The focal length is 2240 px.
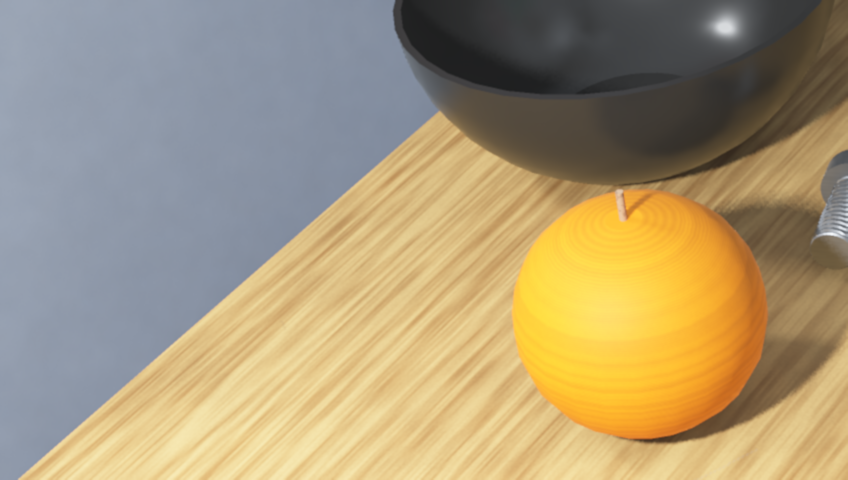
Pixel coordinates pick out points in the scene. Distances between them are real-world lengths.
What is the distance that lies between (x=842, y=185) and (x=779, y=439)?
0.112 meters

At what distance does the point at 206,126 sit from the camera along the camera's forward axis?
1.299 meters

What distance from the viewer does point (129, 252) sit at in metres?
1.272

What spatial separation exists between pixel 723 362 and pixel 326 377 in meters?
0.155

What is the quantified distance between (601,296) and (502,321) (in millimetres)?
110

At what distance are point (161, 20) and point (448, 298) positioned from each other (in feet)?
1.660

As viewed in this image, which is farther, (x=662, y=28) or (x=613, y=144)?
(x=662, y=28)

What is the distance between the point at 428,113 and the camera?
4.815 ft

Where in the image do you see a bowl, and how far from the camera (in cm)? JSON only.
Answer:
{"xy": [609, 62], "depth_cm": 88.7}

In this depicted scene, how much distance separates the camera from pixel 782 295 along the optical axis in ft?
2.479

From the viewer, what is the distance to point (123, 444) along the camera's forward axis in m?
0.756

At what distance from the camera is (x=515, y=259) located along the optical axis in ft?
2.628

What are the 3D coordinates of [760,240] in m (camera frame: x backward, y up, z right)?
(-0.783, 0.000, 0.118)

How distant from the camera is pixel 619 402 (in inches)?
26.51

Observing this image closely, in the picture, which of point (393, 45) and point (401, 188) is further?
point (393, 45)

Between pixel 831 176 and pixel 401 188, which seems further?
pixel 401 188

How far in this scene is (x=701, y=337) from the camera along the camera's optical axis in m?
0.666

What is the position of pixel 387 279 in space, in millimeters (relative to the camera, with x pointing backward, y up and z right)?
(-806, -14, -13)
